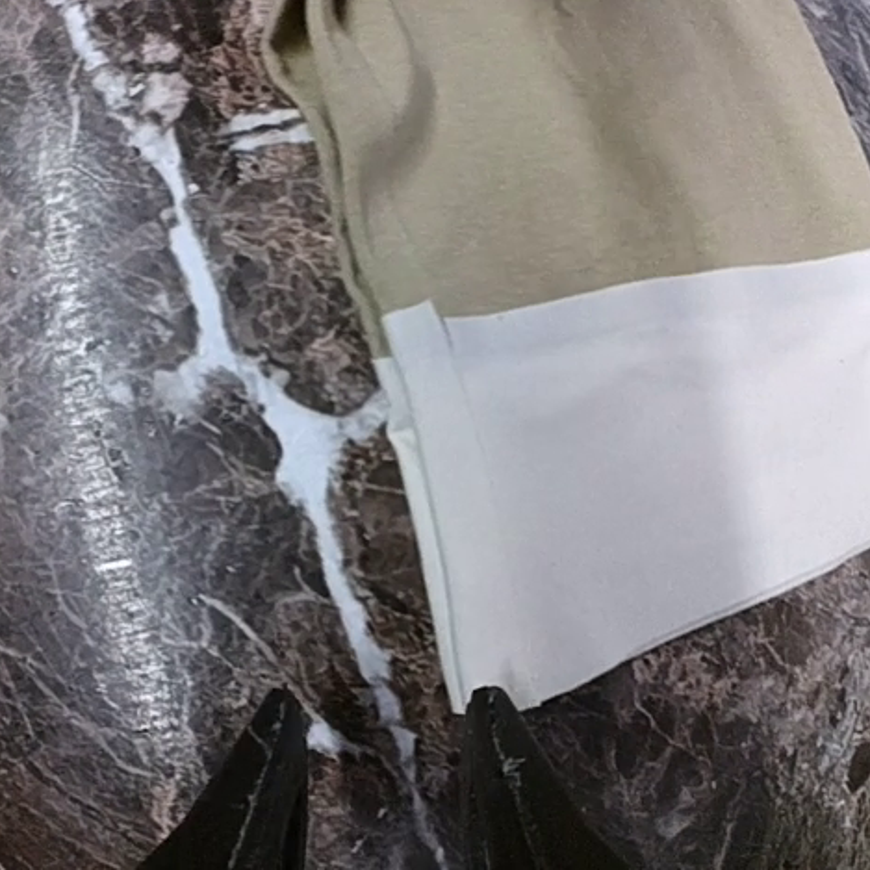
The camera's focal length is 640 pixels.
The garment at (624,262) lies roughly 10.4 centimeters from the fingertips.
